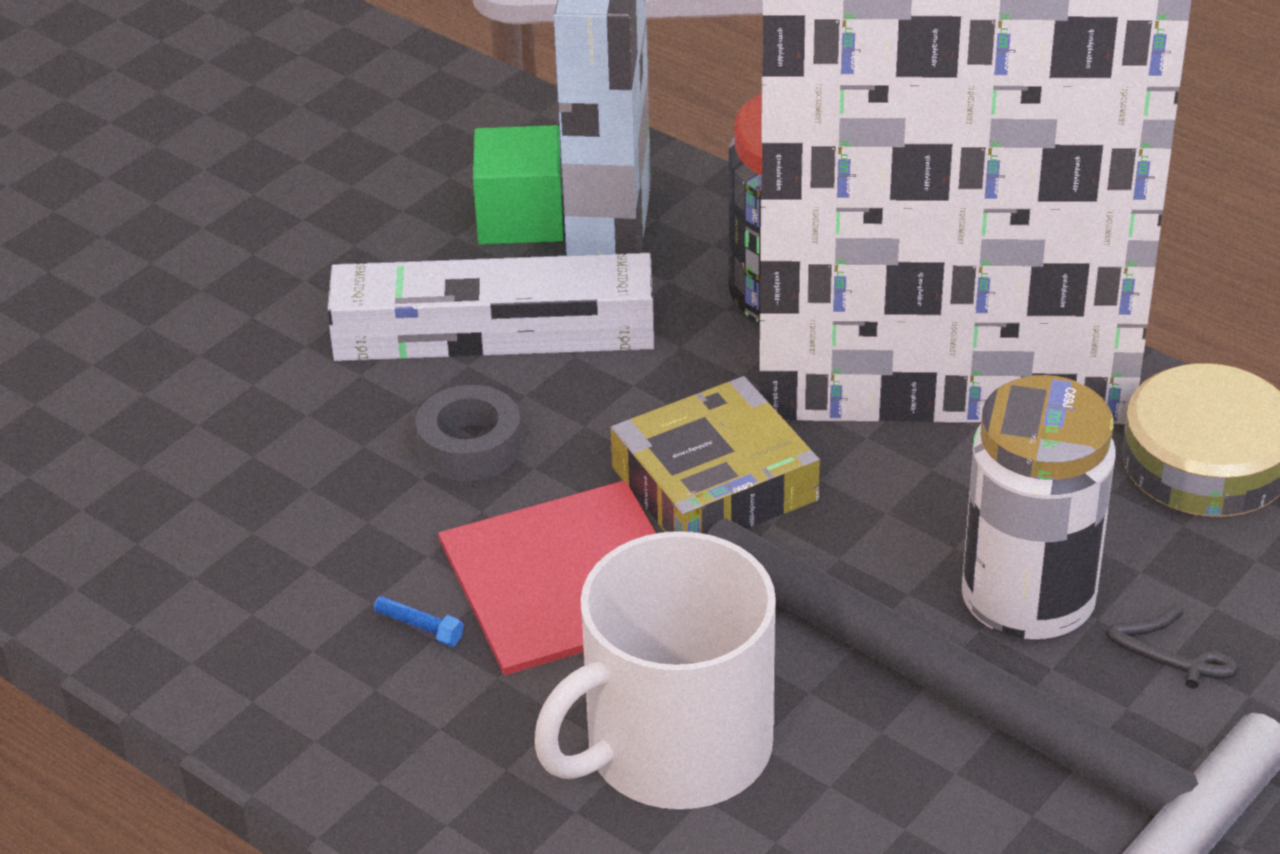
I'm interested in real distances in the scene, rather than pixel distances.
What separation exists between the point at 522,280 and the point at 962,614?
0.31 m

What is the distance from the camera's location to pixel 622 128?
1.39 m

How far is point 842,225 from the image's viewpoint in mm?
1277

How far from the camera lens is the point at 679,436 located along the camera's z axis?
51.67 inches

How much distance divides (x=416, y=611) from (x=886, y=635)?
22.5 cm

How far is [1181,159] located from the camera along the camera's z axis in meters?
2.97

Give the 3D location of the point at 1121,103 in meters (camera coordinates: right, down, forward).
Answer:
(0.226, -0.152, 1.223)

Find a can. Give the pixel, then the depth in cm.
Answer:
[1205,440], 129.2 cm

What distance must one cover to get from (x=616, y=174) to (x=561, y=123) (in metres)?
0.04

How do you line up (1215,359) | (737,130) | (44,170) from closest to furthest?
(737,130)
(44,170)
(1215,359)

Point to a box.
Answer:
[715,460]

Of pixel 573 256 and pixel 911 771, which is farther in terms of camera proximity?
pixel 573 256

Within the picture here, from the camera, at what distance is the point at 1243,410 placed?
1308 mm

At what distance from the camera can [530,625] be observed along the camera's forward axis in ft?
4.10

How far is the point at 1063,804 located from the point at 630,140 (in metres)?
0.44

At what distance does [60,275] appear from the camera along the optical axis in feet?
4.83

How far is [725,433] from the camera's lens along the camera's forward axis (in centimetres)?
131.3

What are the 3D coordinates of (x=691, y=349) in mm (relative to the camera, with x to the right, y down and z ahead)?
(28, -42, 1409)

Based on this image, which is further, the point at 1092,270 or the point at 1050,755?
the point at 1092,270
